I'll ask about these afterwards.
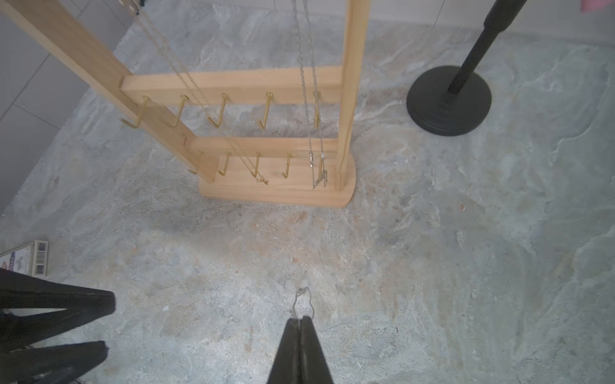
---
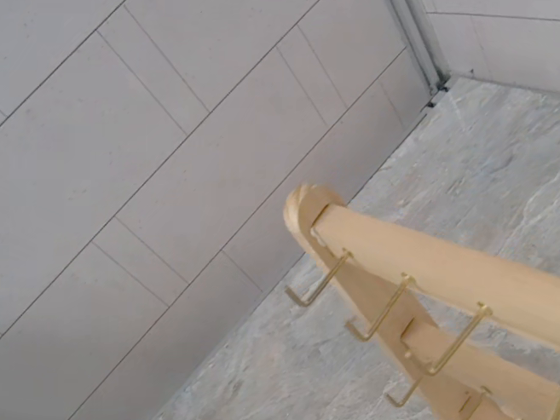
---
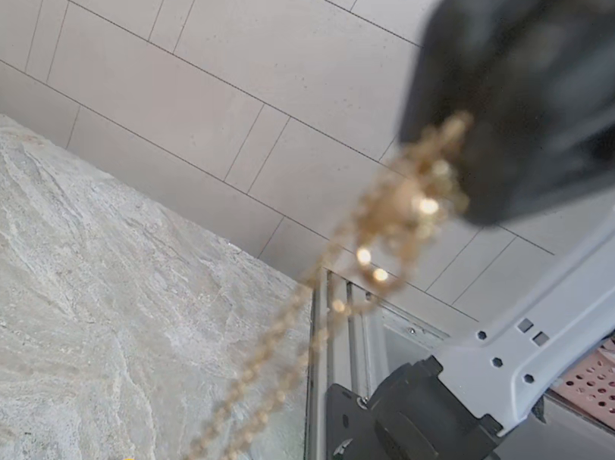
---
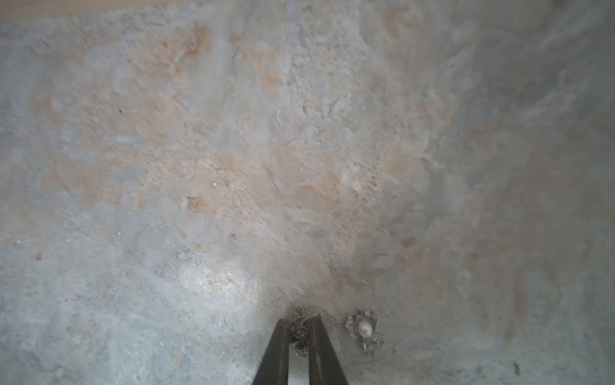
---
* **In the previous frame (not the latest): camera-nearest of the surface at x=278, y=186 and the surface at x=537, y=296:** surface at x=537, y=296
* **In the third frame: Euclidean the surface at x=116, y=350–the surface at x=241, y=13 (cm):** 39.9
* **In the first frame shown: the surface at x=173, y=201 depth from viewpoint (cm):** 37.7
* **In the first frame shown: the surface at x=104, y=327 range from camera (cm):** 33.2
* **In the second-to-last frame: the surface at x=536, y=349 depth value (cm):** 41.4
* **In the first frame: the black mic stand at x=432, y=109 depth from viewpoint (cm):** 33.2
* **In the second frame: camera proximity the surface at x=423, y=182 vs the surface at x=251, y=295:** surface at x=423, y=182
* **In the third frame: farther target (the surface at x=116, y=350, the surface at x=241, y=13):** surface at x=241, y=13
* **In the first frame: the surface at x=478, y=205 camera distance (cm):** 29.9
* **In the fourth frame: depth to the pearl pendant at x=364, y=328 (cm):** 9.6
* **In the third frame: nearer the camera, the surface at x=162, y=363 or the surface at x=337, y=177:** surface at x=162, y=363
